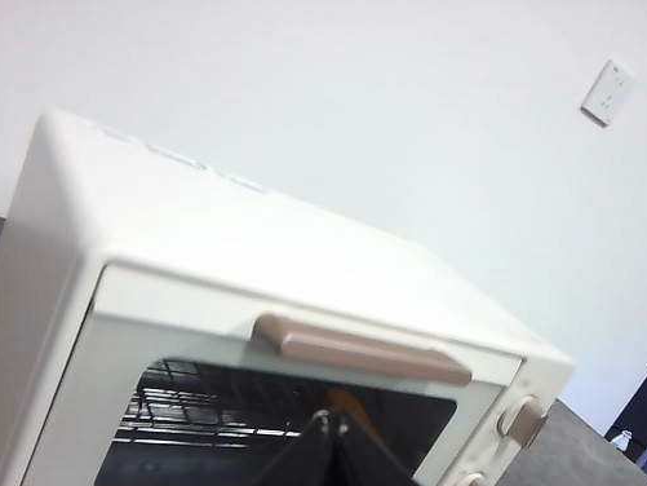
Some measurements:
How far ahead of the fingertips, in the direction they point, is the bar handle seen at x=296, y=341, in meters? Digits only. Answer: 0.14
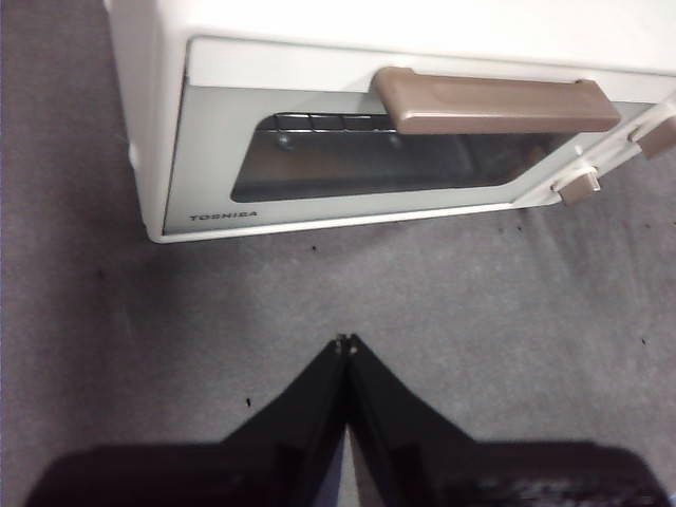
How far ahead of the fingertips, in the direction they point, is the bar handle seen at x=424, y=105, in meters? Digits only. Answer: 0.10
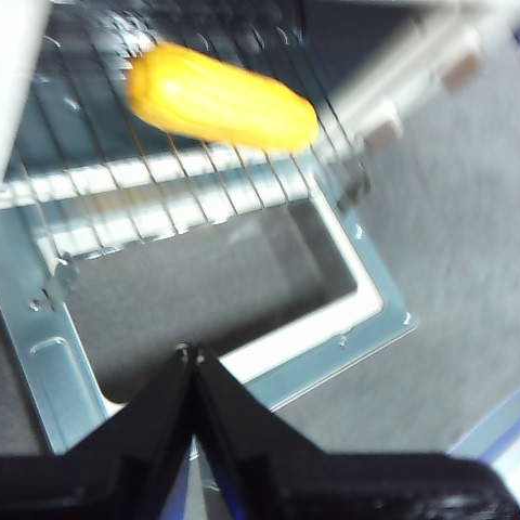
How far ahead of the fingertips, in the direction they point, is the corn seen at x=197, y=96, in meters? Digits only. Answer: 0.17
